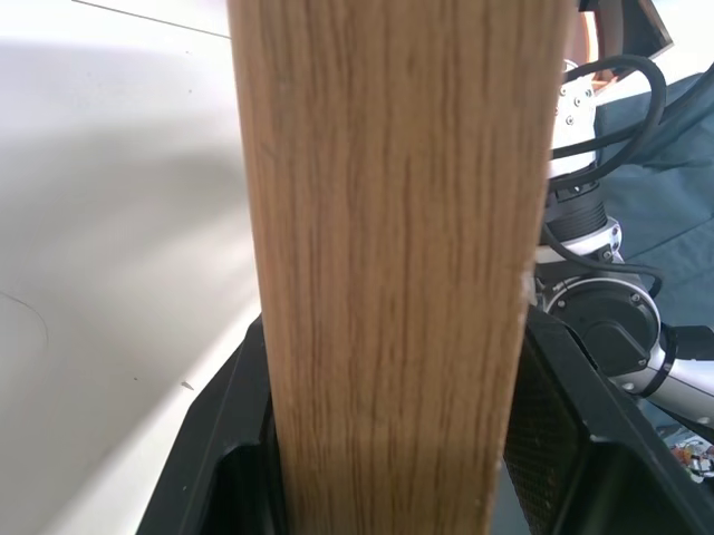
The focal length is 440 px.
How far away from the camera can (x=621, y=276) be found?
26.0 centimetres

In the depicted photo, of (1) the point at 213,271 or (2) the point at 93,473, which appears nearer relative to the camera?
(2) the point at 93,473

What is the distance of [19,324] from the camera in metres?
0.183

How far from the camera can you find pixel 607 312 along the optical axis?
260 mm

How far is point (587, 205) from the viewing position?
258 mm

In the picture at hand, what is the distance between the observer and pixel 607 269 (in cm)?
26.1

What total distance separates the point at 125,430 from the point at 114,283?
0.251 feet

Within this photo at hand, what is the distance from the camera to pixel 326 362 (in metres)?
0.058

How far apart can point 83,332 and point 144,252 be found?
0.211 ft

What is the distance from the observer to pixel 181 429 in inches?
2.44

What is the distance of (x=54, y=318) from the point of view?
7.72 inches

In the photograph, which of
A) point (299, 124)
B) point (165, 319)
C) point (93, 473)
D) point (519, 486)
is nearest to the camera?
point (299, 124)

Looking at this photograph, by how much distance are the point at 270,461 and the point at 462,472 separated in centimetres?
2.7

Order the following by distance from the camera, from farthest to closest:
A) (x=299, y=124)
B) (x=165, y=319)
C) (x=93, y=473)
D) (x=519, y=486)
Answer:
(x=165, y=319) > (x=93, y=473) > (x=519, y=486) > (x=299, y=124)

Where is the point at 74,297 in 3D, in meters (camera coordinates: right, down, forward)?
(-0.136, 0.013, 0.208)

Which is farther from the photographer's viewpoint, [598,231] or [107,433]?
[598,231]

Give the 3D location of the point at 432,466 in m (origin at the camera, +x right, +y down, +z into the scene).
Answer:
(0.011, 0.028, 0.062)

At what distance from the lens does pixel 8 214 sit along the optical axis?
20.2cm

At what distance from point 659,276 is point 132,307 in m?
0.315

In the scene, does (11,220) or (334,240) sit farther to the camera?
(11,220)

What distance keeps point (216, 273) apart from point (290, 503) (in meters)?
0.245

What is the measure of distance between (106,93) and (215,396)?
30.7cm

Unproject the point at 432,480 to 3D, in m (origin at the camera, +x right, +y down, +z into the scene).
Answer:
(0.011, 0.031, 0.063)
